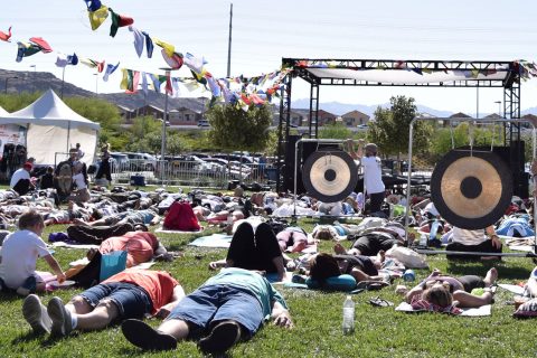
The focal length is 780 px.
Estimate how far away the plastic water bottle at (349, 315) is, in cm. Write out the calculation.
Opposite edges: (348, 295), (348, 334)
Physical size ≈ 34.0 cm
Size in the image = 334 − 295 = 39 px
Distance from the camera = focal length × physical size / size in the image = 780 × 34.0 / 39 = 680.0 cm
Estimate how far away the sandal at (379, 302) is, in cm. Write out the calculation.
Opposite edges: (369, 300), (393, 304)
Physical size ≈ 25.2 cm
Size in the image = √((393 − 369)² + (304 − 300)²) = 24 px
Distance from the camera = focal length × physical size / size in the image = 780 × 25.2 / 24 = 819.0 cm
